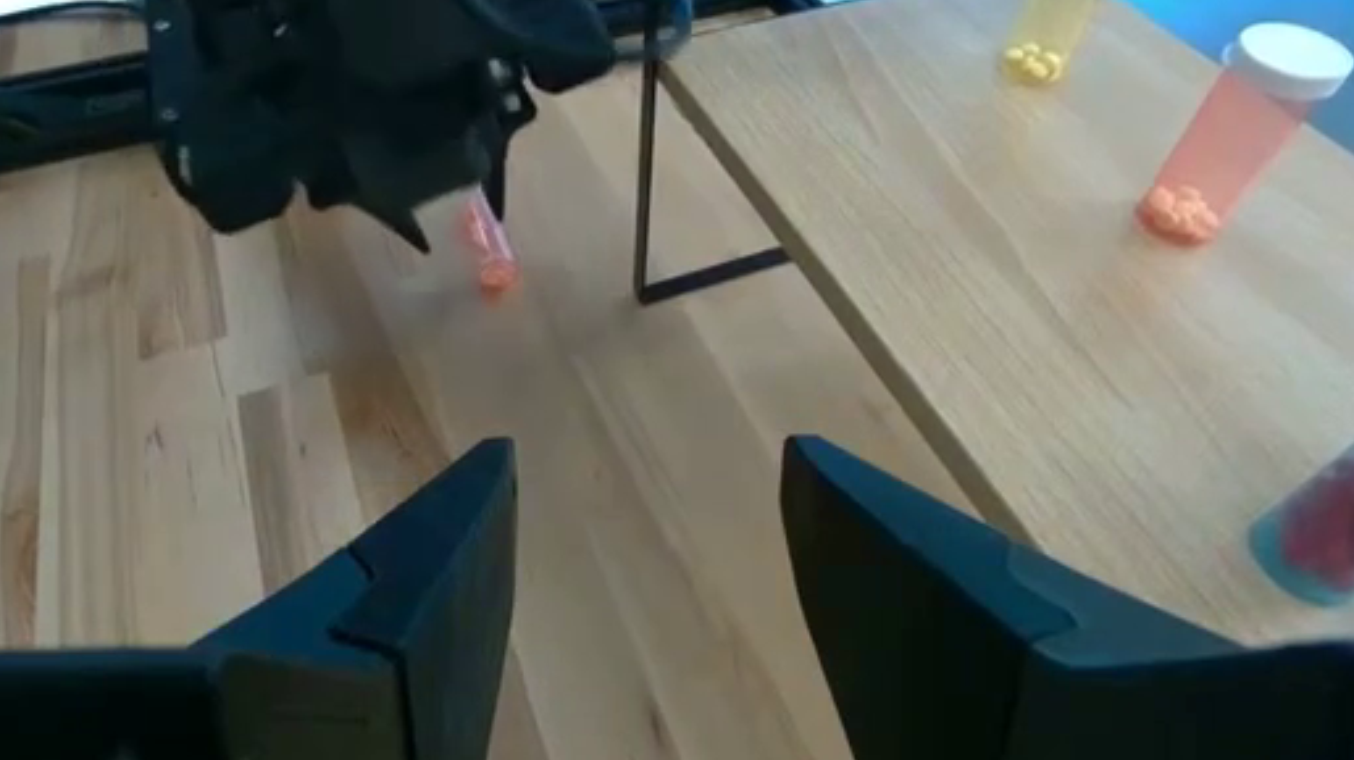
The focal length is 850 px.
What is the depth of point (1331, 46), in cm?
22.3
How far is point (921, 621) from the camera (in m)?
0.07
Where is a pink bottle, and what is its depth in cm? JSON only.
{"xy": [1286, 61], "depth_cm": 21.9}
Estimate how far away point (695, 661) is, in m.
0.33
